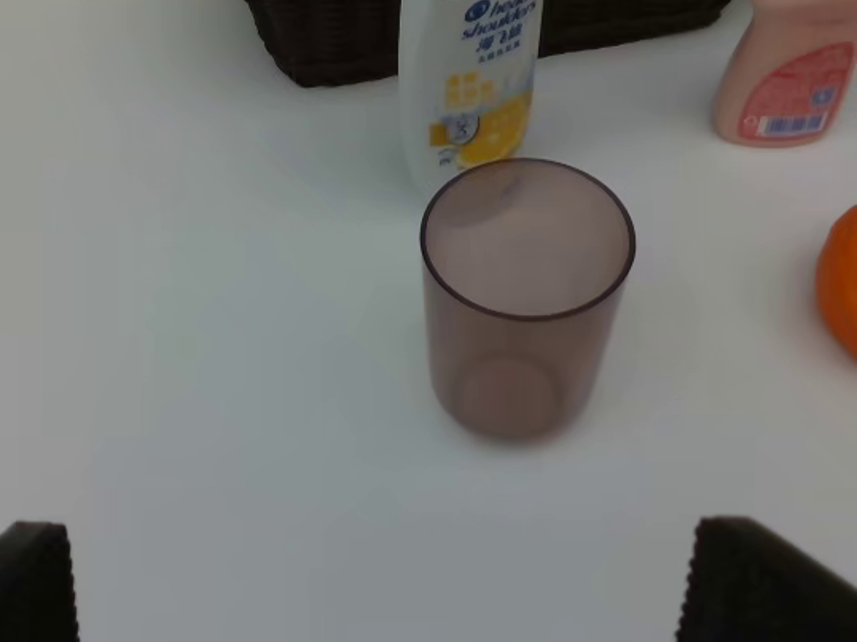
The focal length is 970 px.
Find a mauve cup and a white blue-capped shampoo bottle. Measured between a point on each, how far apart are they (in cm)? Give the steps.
Mauve cup: pixel (524, 297), depth ~ 36.9 cm
White blue-capped shampoo bottle: pixel (473, 48), depth ~ 36.7 cm
Difference in the image plane ~ 9.6 cm
Depth difference = 36.9 - 36.7 = 0.2 cm
Straight-line distance = sqrt(difference in the image plane**2 + depth difference**2) = sqrt(9.6**2 + 0.2**2) = 9.6 cm
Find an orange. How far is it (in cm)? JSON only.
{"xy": [841, 277], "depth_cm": 38.7}
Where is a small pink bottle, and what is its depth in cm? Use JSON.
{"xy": [790, 48], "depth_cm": 42.9}
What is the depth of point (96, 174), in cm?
48.8
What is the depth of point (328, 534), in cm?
37.1
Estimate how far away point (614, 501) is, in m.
0.374
